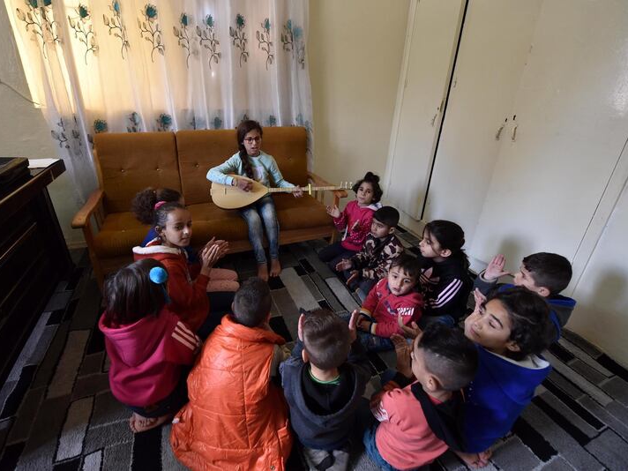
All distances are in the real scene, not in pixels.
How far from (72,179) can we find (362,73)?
242 centimetres

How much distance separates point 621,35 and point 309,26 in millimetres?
1881

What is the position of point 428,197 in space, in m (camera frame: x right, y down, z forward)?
(1.01, -0.34, 2.83)

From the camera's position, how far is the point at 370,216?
2111 mm

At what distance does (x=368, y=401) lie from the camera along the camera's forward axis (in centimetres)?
128

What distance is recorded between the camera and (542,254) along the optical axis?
1.41 m

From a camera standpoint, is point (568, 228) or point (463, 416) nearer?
point (463, 416)

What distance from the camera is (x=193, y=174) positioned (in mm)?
2228

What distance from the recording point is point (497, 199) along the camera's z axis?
2.22m

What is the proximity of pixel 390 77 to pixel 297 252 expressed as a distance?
1.82 meters

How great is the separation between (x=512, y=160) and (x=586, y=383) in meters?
1.32

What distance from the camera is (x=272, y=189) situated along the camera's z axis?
2.20 metres

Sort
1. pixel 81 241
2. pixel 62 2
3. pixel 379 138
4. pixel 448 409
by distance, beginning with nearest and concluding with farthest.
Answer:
pixel 448 409
pixel 62 2
pixel 81 241
pixel 379 138

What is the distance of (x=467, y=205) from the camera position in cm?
247

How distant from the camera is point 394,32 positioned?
2730 mm

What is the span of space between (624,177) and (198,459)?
2263mm

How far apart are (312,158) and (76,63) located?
1.71 metres

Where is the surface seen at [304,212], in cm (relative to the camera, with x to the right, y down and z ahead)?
(-7, -16, 222)

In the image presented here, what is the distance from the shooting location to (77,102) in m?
1.97

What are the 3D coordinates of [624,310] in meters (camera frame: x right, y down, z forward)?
(1.57, 0.38, 1.65)

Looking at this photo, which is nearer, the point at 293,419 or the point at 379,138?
the point at 293,419

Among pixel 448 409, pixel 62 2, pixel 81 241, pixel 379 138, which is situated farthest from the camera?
pixel 379 138

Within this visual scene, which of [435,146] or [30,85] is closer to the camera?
[30,85]
